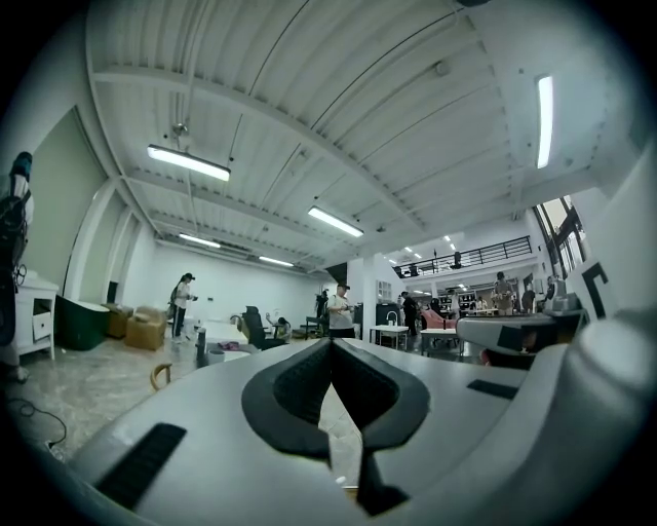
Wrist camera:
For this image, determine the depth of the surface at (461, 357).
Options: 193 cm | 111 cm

193 cm

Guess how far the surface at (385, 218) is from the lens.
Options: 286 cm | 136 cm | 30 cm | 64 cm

286 cm

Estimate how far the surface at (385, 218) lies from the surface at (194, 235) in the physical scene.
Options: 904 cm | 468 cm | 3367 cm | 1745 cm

468 cm

